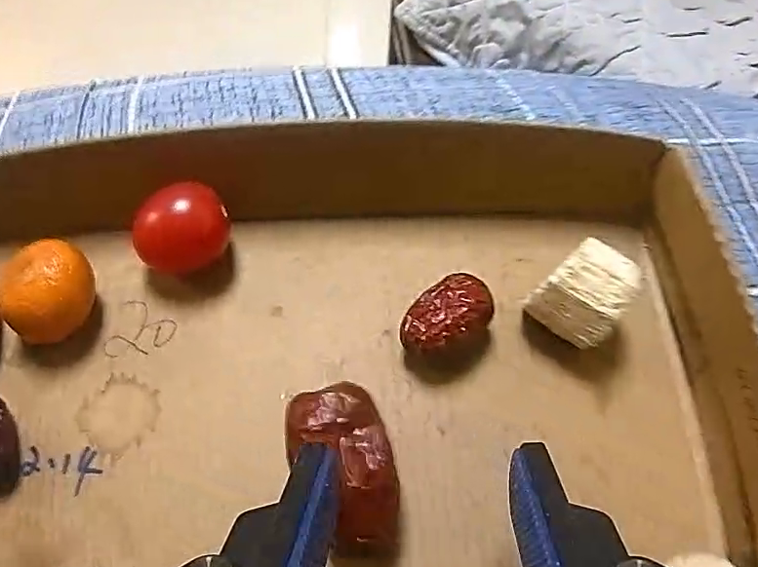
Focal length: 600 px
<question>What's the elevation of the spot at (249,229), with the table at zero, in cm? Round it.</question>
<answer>0 cm.</answer>
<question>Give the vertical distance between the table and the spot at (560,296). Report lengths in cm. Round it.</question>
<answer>2 cm.</answer>
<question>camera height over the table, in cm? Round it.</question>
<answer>16 cm.</answer>
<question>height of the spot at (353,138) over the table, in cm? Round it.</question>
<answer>3 cm.</answer>
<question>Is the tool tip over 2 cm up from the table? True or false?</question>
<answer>True.</answer>
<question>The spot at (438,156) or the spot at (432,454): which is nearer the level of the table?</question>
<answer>The spot at (432,454).</answer>
